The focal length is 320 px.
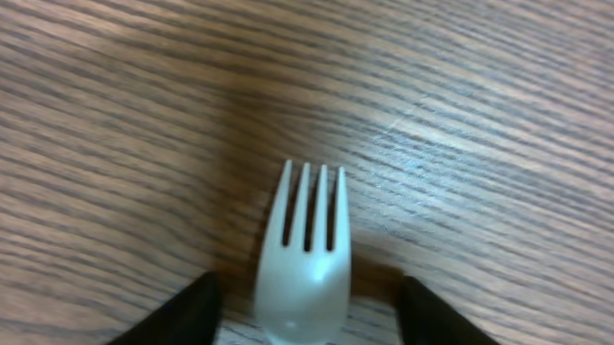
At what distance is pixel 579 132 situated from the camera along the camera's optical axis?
0.094 m

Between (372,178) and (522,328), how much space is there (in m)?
0.068

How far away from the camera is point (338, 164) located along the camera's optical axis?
9.6 centimetres

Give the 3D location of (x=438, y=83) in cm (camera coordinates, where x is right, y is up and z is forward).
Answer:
(3.9, 2.6, 9.4)

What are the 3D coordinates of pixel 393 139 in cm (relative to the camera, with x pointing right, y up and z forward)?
(2.6, 1.0, 9.5)

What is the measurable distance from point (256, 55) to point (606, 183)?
11.3 centimetres

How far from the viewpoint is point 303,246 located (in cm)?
9.2

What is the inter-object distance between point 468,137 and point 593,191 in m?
0.042

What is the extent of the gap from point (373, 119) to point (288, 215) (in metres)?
0.038

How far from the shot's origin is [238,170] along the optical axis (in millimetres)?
96

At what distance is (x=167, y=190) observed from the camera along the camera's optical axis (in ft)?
0.318

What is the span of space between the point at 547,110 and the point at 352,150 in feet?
0.197

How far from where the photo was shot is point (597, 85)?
93 mm

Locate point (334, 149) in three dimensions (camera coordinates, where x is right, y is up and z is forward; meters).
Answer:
(0.008, 0.007, 0.095)

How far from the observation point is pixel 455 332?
61mm

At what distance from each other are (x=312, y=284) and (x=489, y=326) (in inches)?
2.34

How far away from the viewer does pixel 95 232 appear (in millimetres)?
98

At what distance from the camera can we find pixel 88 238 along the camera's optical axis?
0.323 ft
